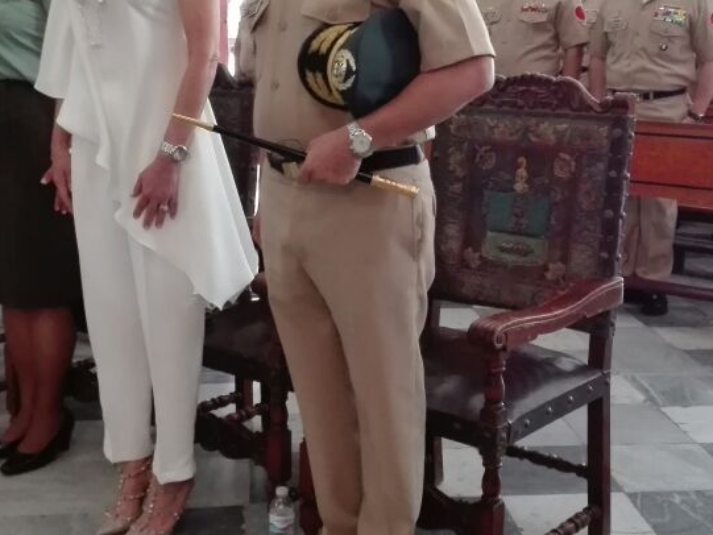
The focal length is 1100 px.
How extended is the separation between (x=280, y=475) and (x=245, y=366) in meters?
0.26

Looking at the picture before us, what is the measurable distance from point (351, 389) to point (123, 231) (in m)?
0.69

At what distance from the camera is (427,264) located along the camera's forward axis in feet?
6.51

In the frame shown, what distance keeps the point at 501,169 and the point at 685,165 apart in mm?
1865

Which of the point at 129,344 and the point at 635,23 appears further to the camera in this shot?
the point at 635,23

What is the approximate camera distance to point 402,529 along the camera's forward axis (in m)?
2.05

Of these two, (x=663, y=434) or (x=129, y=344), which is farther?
(x=663, y=434)

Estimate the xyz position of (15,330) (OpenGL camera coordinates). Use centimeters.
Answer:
(-92, -17, -297)

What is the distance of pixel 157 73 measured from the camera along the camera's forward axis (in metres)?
2.32

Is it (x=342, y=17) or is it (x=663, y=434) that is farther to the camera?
(x=663, y=434)

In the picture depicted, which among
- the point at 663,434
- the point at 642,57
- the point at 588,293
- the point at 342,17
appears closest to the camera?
the point at 342,17

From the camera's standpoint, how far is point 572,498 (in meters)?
2.85

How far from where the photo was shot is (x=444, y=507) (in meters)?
2.33

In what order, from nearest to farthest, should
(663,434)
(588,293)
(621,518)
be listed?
1. (588,293)
2. (621,518)
3. (663,434)

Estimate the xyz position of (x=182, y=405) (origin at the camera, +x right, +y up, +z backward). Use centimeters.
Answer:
(-39, -31, -250)

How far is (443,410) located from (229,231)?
0.61 metres

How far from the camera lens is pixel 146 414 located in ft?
8.47

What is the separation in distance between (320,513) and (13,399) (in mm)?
1409

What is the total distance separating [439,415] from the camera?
220 centimetres

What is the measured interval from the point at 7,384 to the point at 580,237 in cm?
185

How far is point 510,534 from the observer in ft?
8.67

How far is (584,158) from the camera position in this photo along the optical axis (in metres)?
2.41

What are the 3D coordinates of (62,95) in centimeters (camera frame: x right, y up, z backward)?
(-66, 39, -244)
